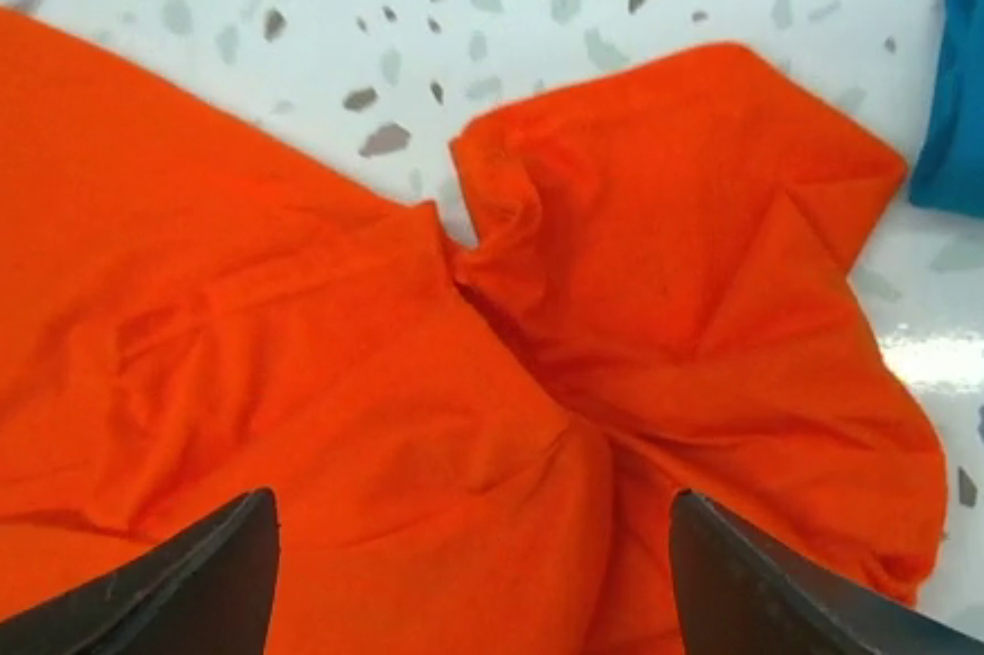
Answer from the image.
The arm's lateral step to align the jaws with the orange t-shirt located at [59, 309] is seventeen centimetres left.
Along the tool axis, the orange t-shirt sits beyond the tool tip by nineteen centimetres.
